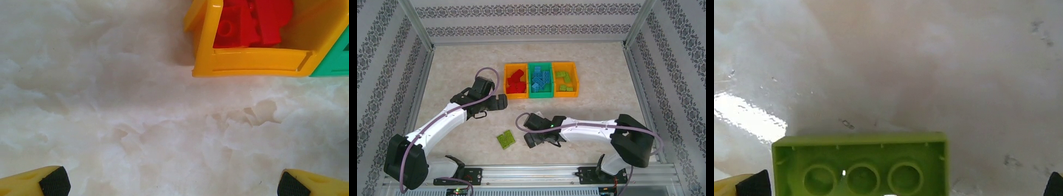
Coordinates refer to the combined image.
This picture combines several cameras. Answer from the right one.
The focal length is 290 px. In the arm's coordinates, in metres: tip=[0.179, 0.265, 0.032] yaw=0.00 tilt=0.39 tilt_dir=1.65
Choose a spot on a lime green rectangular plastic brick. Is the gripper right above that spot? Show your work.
Lime green rectangular plastic brick: at (861, 178)
Where the gripper would land: (907, 172)
Gap right in the image ≈ -0.017 m
Gap up in the image ≈ -0.003 m
Image right, in the arm's axes = (cos(yaw), sin(yaw)) = (cos(0.00), sin(0.00)) = (1.000, 0.000)
Image up, in the arm's axes = (-sin(yaw), cos(yaw)) = (0.000, 1.000)
Move = gap right · image right + gap up · image up = -0.017 · (1.000, 0.000) + (-0.003) · (0.000, 1.000) = (-0.017, -0.003) m
Goal = tip + move = (0.179, 0.265) + (-0.017, -0.003) = (0.162, 0.262) m
Distance to move = √((-0.017)² + (-0.003)²) = 0.017 m
Lined up (within 0.02 m)? 0.017 < 0.02, so yes
